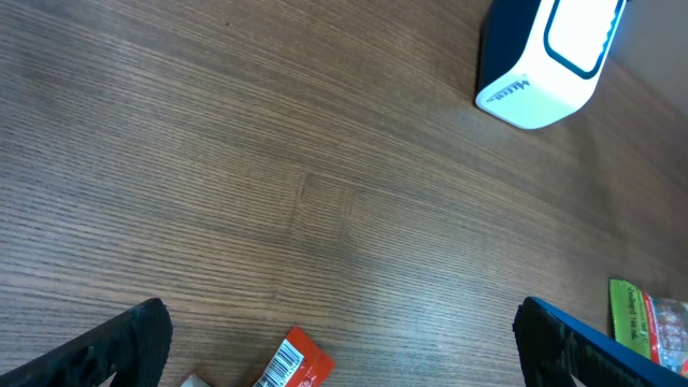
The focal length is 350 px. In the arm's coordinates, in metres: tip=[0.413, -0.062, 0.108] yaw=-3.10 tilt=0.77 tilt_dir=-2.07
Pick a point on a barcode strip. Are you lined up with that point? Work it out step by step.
Barcode strip: pixel (287, 359)
Where the gripper would land, going straight down: (248, 285)
Offset right in the picture: about 0.022 m
Offset up in the picture: about -0.041 m
Picture right, in the arm's axes = (cos(yaw), sin(yaw)) = (cos(-3.10), sin(-3.10)) = (-0.999, -0.042)
Picture up, in the arm's axes = (-sin(yaw), cos(yaw)) = (0.042, -0.999)
Move = offset right * picture right + offset up * picture up = 0.022 * (-0.999, -0.042) + (-0.041) * (0.042, -0.999) = (-0.024, 0.040) m
New position = tip + move = (0.413, -0.062) + (-0.024, 0.040) = (0.389, -0.022) m
Distance to move = sqrt((-0.024)^2 + 0.040^2) = 0.047 m
Lined up (within 0.02 m)? 0.047 >= 0.02, so no
